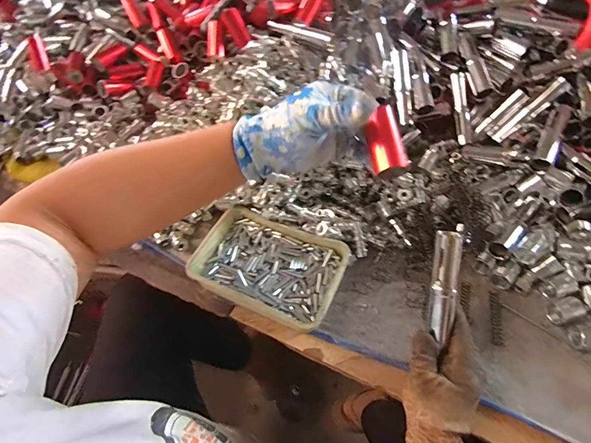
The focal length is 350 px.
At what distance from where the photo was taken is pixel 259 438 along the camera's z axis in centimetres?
90.4

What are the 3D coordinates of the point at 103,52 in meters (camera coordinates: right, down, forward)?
(-0.372, -0.327, 0.678)

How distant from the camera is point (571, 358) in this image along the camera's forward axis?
42.8 cm

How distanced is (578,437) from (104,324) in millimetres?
706

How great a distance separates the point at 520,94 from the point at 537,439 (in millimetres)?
486

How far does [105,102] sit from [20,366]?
60.8cm

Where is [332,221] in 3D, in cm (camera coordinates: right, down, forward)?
(5.7, 0.0, 53.4)

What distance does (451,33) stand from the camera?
60.4cm

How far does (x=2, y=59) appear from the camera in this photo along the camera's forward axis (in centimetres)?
72.5

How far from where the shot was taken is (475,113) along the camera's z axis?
0.601 meters

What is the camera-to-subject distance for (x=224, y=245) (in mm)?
537

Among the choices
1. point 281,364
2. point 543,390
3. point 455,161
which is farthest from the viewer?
point 281,364

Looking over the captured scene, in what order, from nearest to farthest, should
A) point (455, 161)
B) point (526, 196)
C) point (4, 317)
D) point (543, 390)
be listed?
point (4, 317), point (543, 390), point (526, 196), point (455, 161)

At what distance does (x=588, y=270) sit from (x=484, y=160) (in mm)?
208

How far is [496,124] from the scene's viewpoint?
58.3 cm

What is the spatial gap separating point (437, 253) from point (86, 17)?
2.737ft

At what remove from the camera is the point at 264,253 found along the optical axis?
524 mm

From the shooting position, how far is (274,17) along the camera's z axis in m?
0.588

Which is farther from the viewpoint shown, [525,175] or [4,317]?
[525,175]

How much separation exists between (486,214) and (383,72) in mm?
277

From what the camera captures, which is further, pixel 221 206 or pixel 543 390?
pixel 221 206

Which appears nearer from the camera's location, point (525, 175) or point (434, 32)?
point (525, 175)

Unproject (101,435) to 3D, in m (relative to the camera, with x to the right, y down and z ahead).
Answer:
(-0.144, 0.158, 0.260)
